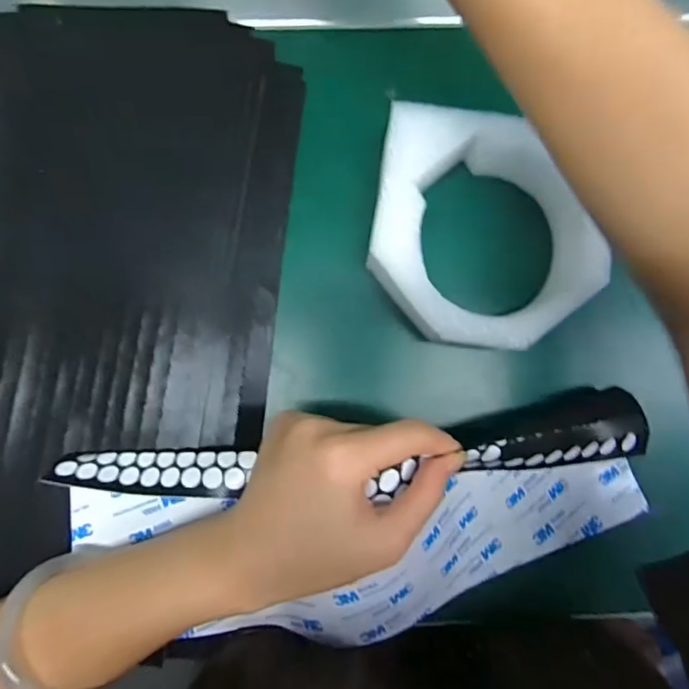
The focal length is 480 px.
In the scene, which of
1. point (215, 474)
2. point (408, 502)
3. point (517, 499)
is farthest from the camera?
point (517, 499)

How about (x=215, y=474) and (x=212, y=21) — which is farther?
(x=212, y=21)

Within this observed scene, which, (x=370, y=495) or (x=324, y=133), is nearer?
(x=370, y=495)

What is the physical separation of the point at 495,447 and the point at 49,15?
33.8 cm

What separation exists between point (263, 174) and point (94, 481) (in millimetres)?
186

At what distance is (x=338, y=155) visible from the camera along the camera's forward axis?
0.937 feet

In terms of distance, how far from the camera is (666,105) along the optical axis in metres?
0.160

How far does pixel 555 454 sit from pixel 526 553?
6.8 cm

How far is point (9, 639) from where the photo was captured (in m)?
0.203

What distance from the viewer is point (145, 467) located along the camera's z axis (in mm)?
243

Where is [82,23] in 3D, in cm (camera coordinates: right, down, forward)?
(-15.1, -18.5, 27.6)

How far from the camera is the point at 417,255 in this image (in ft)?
0.807

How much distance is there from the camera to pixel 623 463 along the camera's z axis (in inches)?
10.71

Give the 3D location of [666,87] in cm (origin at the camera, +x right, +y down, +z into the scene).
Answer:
(10.7, -8.5, 15.9)

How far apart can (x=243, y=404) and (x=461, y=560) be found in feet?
0.469

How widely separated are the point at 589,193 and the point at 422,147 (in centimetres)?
9.2

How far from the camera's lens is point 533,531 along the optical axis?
0.866 feet

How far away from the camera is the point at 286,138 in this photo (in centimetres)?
27.7

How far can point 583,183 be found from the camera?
18.5 centimetres

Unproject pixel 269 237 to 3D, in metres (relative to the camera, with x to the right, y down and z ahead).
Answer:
(-0.043, -0.060, 0.271)

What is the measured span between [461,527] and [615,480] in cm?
9.8

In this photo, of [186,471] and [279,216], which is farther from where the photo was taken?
[279,216]

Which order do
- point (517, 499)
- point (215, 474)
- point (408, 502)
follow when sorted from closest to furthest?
1. point (408, 502)
2. point (215, 474)
3. point (517, 499)
